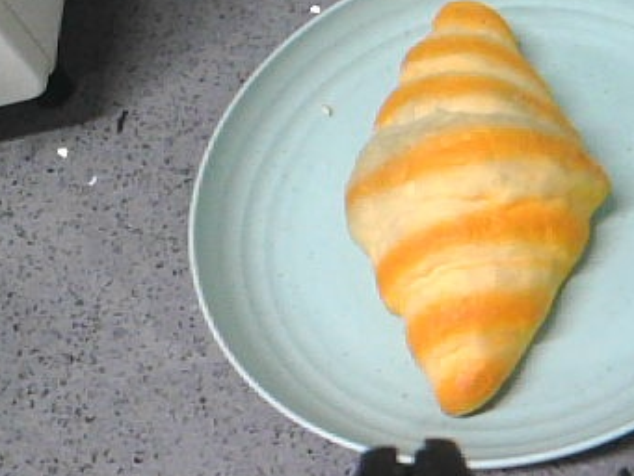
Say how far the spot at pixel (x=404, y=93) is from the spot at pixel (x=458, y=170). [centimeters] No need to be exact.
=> 4
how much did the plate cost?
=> can't tell from the photo
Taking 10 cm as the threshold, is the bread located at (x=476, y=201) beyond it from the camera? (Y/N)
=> Y
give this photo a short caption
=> a croissant on a pale blue plate
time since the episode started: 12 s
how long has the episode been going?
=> 12 s
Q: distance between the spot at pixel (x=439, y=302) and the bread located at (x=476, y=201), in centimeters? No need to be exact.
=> 3
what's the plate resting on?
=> a grey speckled surface
